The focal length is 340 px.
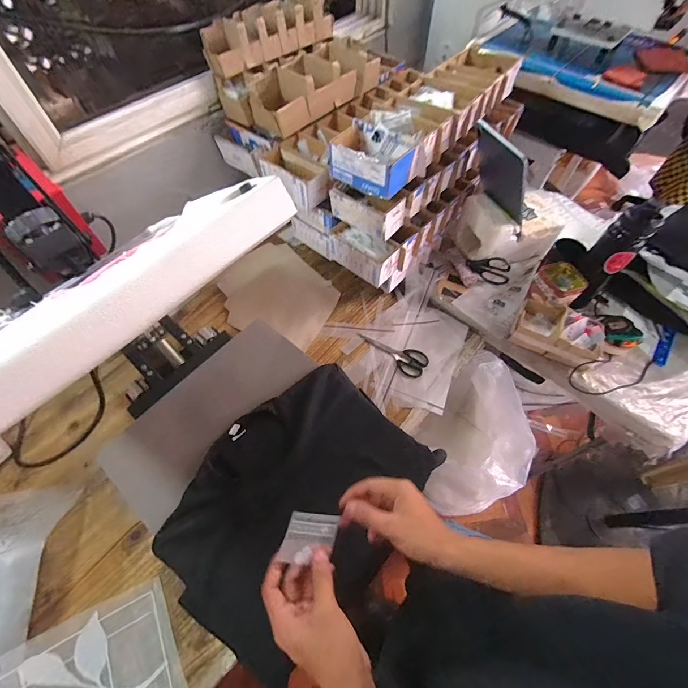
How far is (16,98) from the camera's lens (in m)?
0.593

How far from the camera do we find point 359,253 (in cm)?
73.2

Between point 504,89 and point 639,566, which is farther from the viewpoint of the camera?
point 504,89

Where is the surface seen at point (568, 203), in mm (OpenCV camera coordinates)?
(704, -440, 1059)

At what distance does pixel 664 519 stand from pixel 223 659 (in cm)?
127.1

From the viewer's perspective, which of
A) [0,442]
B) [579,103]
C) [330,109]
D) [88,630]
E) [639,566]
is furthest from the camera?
[579,103]

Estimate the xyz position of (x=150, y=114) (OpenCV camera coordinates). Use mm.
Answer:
(-439, -520, 767)

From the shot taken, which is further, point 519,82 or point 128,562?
point 519,82

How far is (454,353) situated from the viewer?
32.32 inches

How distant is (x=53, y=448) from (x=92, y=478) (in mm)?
135

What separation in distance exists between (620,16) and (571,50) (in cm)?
12.1

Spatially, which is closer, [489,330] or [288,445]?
[288,445]

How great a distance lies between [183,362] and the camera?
739mm

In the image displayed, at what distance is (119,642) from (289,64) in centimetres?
124.1

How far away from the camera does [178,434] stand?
24.72 inches

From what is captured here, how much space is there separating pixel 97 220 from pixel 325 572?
2.651 ft

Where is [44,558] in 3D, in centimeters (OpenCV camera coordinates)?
(-52.3, 37.6, 59.1)

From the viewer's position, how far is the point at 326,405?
62.3 centimetres

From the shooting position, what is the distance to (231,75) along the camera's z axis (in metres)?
0.803

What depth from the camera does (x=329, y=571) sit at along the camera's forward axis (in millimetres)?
378

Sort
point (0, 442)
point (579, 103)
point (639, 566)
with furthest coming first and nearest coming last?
point (579, 103) → point (0, 442) → point (639, 566)

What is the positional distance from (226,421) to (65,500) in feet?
1.141

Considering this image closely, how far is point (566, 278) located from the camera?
0.830m
